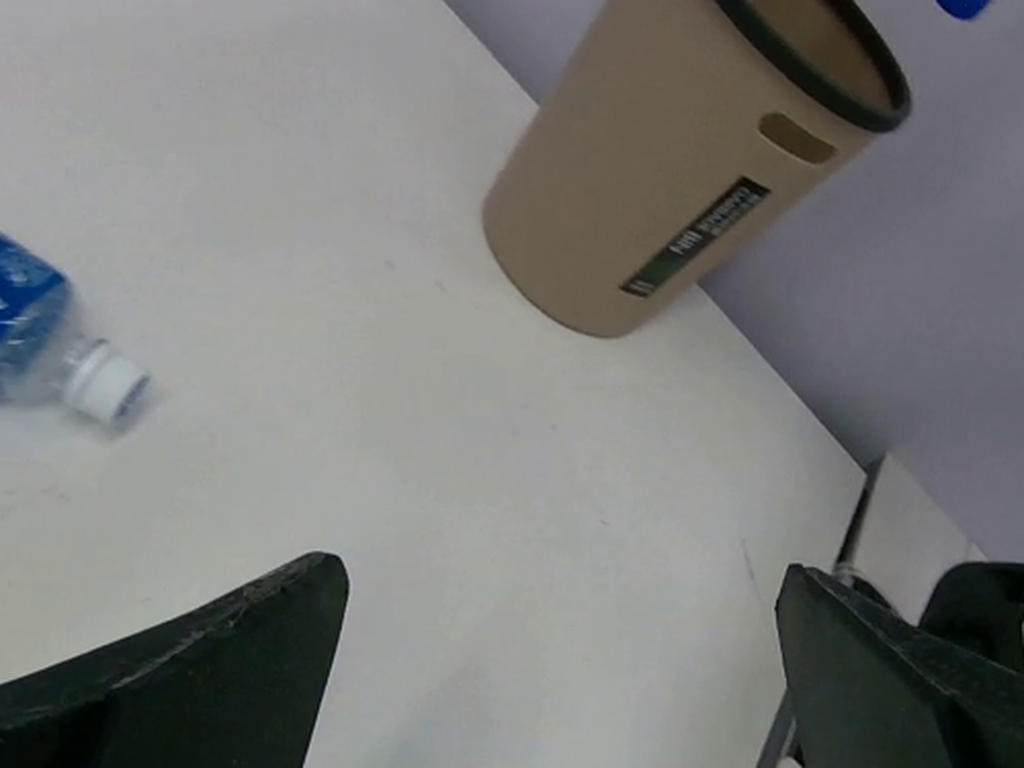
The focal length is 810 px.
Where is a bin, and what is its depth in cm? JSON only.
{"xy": [705, 107], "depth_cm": 45.2}
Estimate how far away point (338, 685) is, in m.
0.38
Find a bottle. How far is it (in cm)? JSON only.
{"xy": [9, 343], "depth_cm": 31.8}
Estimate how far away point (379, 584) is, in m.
0.42
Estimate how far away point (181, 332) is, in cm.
41.8
